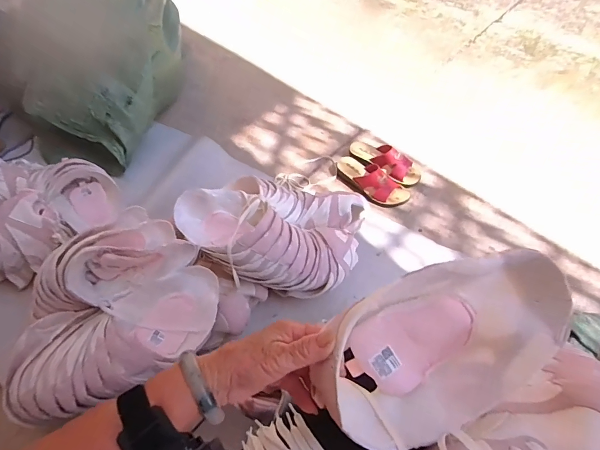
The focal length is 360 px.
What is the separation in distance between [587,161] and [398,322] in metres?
1.411

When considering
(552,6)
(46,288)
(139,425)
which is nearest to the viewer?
(139,425)

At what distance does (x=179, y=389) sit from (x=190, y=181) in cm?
85.0

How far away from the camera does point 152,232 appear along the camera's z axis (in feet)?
2.376

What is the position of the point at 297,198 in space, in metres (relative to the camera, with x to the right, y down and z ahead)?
(-0.007, -0.066, 0.881)

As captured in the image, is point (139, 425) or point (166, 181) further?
point (166, 181)

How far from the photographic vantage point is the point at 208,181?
1065 millimetres

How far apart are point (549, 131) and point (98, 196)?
5.163 ft

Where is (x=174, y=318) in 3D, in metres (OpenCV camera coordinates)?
(-0.240, 0.178, 0.685)

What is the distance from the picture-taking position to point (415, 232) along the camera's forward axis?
3.164 feet

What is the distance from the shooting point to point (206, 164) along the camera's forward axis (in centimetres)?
108.5

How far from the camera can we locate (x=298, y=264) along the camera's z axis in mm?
747

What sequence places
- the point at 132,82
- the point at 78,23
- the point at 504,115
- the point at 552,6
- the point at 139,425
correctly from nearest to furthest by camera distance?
the point at 139,425 < the point at 132,82 < the point at 78,23 < the point at 504,115 < the point at 552,6

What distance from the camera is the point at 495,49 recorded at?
1.433 metres

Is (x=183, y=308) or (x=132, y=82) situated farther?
(x=132, y=82)

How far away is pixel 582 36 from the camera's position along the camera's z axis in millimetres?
1479

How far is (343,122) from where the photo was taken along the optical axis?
3.924ft

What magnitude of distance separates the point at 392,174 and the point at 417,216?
143 mm

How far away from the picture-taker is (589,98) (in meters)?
1.240

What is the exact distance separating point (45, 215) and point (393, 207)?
888mm

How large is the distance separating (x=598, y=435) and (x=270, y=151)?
3.299 ft

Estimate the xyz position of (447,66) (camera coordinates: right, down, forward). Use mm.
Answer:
(619, -662, 1495)

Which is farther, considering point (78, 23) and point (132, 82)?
point (78, 23)
